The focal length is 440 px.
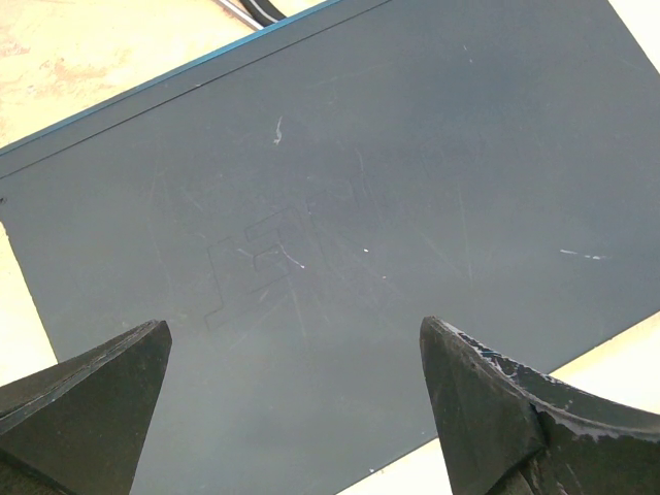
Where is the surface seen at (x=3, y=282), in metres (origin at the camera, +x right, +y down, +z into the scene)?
(-0.238, 0.025, 0.312)

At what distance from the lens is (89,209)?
28.1 cm

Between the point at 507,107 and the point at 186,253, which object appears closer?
the point at 186,253

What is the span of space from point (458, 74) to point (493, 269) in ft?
0.45

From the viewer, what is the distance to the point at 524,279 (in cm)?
28.1

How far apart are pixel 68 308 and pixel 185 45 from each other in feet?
0.73

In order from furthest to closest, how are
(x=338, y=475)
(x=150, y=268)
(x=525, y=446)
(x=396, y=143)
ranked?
1. (x=396, y=143)
2. (x=150, y=268)
3. (x=338, y=475)
4. (x=525, y=446)

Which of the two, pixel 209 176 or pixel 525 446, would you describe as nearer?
pixel 525 446

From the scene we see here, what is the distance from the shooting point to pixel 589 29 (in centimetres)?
31.6

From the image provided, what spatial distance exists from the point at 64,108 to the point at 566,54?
1.226ft

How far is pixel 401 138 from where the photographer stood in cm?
29.7

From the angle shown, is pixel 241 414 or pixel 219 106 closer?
pixel 241 414

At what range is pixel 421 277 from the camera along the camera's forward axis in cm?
27.9

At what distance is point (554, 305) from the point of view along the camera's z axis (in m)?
0.28

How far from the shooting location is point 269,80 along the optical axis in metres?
0.30

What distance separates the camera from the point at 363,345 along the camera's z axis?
0.27 metres

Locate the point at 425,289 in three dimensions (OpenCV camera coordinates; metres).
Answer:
(0.059, 0.026, 0.278)

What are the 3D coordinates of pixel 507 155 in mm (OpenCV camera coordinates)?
(118, -61, 297)

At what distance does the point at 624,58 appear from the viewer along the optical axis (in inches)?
12.31

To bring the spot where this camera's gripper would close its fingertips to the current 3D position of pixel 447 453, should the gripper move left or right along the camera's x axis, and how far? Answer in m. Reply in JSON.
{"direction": "right", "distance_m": 0.043}

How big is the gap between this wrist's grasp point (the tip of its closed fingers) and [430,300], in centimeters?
14.9

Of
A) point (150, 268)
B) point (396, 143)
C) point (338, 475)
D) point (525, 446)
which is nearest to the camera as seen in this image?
point (525, 446)

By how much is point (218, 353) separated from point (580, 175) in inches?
10.23

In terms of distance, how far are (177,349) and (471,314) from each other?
0.597 feet

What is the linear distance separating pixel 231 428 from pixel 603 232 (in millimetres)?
264

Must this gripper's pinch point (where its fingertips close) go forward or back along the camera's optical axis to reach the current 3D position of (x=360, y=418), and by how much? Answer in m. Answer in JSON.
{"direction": "forward", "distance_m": 0.114}

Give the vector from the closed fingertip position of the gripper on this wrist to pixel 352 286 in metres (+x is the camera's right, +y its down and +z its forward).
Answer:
(0.025, -0.002, 0.129)
